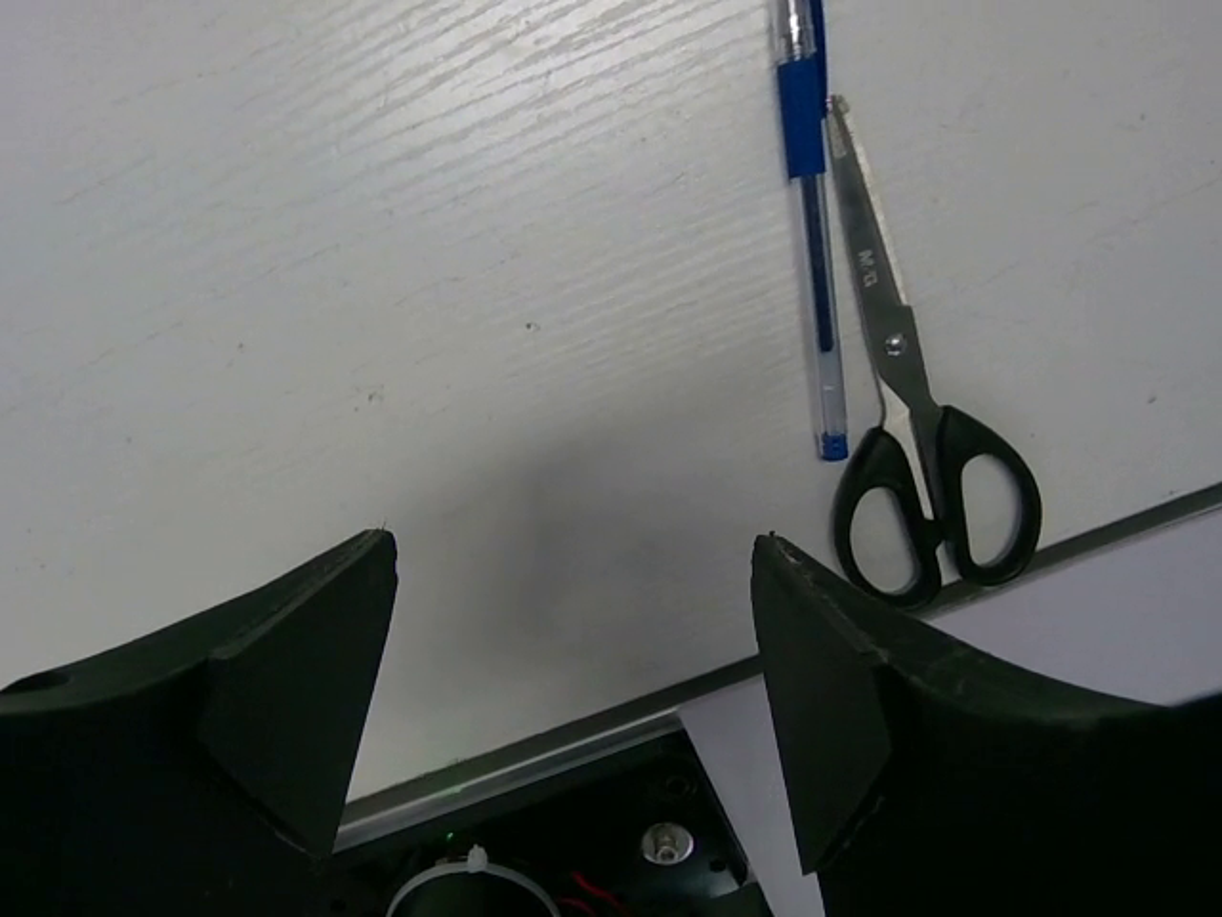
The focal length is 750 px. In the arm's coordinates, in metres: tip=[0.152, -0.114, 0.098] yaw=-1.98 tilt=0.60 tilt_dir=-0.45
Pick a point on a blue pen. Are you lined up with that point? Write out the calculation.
Blue pen: at (808, 167)
Going straight down, the gripper lands at: (574, 439)
Error right in the picture ≈ 0.065 m
Error up in the picture ≈ 0.078 m
Picture right, in the arm's axes = (cos(yaw), sin(yaw)) = (cos(-1.98), sin(-1.98)) = (-0.398, -0.917)
Picture up, in the arm's axes = (-sin(yaw), cos(yaw)) = (0.917, -0.398)
Move = error right × picture right + error up × picture up = 0.065 × (-0.398, -0.917) + 0.078 × (0.917, -0.398) = (0.046, -0.091) m
Target = tip + move = (0.152, -0.114) + (0.046, -0.091) = (0.198, -0.205) m
Length of the move = √(0.046² + (-0.091)²) = 0.102 m
Lined up (within 0.02 m)? 0.102 ≥ 0.02, so no
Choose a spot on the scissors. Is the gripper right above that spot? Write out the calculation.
Scissors: at (923, 434)
Going straight down, the gripper lands at: (574, 439)
Error right in the picture ≈ 0.107 m
Error up in the picture ≈ 0.002 m
Picture right, in the arm's axes = (cos(yaw), sin(yaw)) = (cos(-1.98), sin(-1.98)) = (-0.398, -0.917)
Picture up, in the arm's axes = (-sin(yaw), cos(yaw)) = (0.917, -0.398)
Move = error right × picture right + error up × picture up = 0.107 × (-0.398, -0.917) + 0.002 × (0.917, -0.398) = (-0.041, -0.099) m
Target = tip + move = (0.152, -0.114) + (-0.041, -0.099) = (0.111, -0.213) m
Length of the move = √((-0.041)² + (-0.099)²) = 0.107 m
Lined up (within 0.02 m)? 0.107 ≥ 0.02, so no
